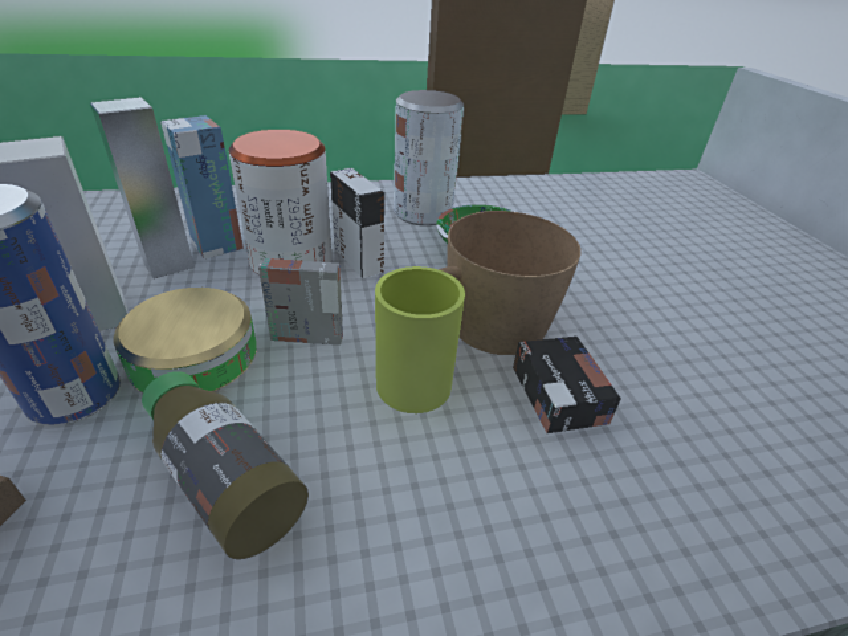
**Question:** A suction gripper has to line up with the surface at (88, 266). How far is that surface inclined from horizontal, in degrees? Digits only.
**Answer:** 90

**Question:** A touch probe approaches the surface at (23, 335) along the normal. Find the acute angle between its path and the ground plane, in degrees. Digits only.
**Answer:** 0

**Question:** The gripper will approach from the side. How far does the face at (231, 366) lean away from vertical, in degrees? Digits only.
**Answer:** 0

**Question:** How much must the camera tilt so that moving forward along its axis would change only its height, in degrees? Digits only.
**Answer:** 52

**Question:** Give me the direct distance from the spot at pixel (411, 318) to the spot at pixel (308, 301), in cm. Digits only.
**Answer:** 10.4

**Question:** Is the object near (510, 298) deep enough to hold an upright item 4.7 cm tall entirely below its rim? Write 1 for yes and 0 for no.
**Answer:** 1

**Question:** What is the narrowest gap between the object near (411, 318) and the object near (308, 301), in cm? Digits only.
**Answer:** 4.0

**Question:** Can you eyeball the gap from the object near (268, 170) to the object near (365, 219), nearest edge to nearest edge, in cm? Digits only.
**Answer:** 0.7

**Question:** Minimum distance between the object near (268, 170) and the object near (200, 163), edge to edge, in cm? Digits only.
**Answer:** 1.6

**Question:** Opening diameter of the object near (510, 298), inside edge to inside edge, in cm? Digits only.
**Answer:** 9.3

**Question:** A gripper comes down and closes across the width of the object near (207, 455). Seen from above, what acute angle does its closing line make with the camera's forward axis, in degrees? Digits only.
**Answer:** 45

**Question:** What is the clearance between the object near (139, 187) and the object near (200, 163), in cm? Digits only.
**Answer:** 1.1

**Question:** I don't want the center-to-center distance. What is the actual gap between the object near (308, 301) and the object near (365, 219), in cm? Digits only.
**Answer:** 8.0

